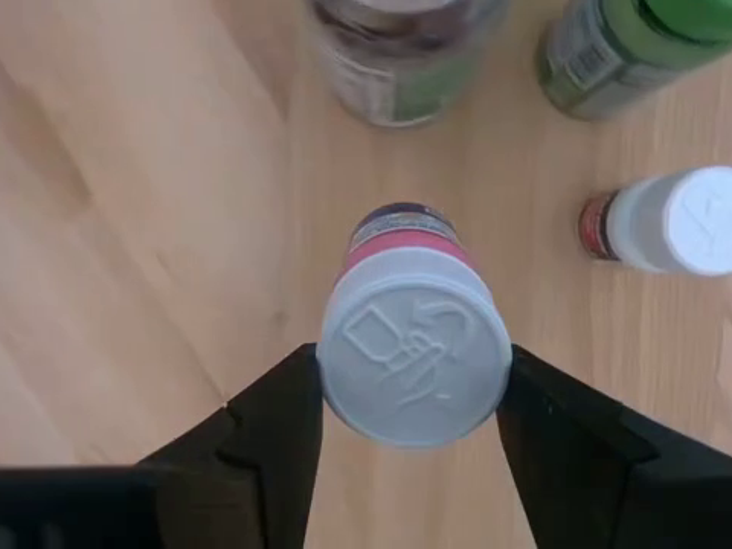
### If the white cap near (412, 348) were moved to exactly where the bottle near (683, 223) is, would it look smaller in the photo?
Yes.

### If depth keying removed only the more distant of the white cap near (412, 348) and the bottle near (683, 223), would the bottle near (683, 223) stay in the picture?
No.

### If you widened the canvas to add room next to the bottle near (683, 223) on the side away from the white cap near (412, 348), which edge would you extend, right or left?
Right.

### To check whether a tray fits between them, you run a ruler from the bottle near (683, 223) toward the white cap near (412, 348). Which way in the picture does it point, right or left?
Left.

